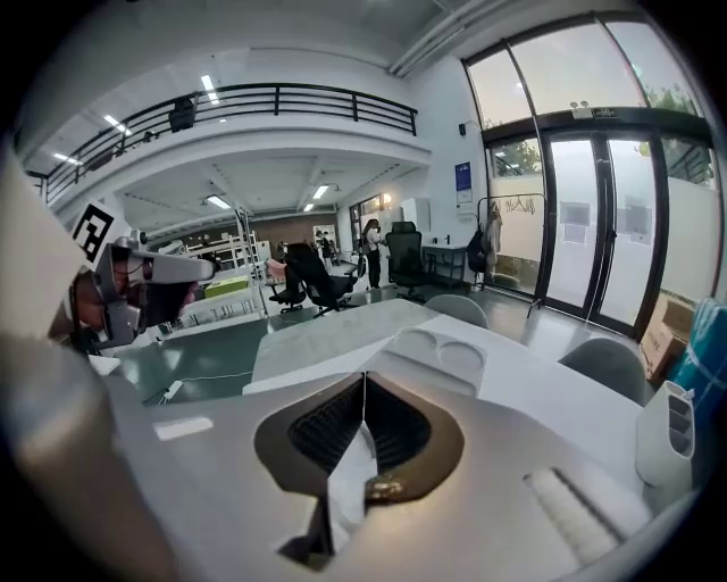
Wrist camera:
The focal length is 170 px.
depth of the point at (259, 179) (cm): 288
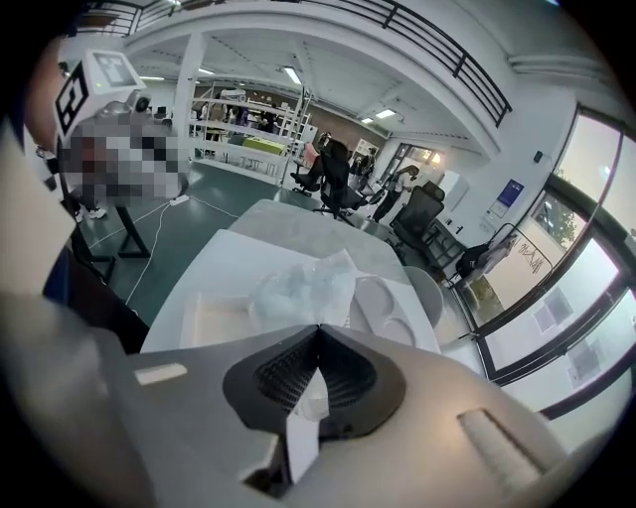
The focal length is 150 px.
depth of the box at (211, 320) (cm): 20
